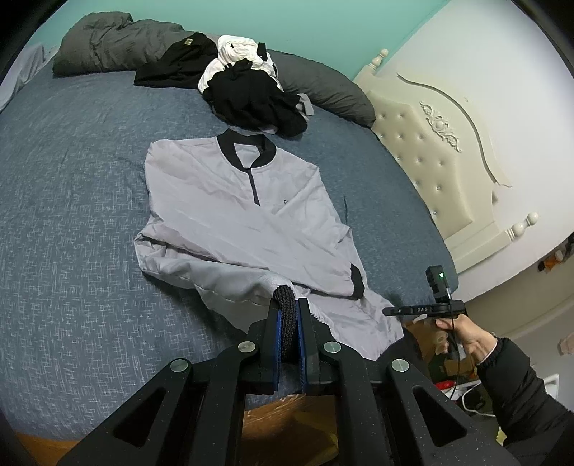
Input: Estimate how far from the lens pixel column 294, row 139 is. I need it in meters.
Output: ~0.721 meters
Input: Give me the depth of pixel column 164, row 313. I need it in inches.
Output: ~10.7 inches
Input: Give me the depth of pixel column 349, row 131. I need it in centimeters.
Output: ~106.2 centimeters
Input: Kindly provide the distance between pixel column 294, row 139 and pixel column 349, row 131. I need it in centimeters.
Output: ~53.1 centimeters
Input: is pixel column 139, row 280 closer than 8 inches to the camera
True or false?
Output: false
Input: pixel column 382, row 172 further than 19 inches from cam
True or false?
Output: true
